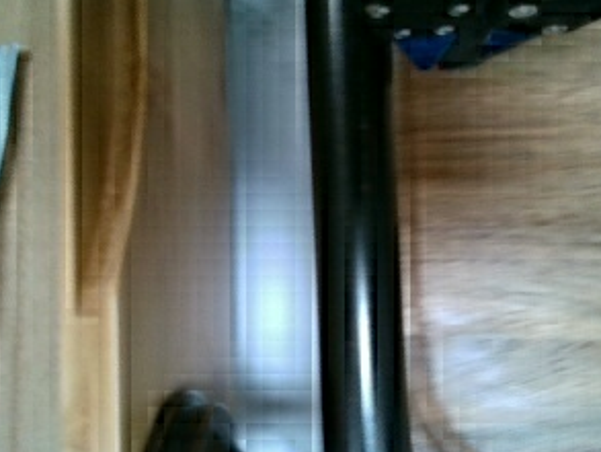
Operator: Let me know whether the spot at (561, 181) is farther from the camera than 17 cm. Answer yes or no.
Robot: yes
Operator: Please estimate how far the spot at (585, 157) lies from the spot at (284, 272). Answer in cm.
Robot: about 11.1 cm
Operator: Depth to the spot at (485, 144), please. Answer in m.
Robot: about 0.220 m
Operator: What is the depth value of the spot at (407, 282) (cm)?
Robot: about 22.0 cm
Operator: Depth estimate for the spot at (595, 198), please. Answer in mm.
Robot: about 213 mm
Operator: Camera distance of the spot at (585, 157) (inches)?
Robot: about 8.5 in
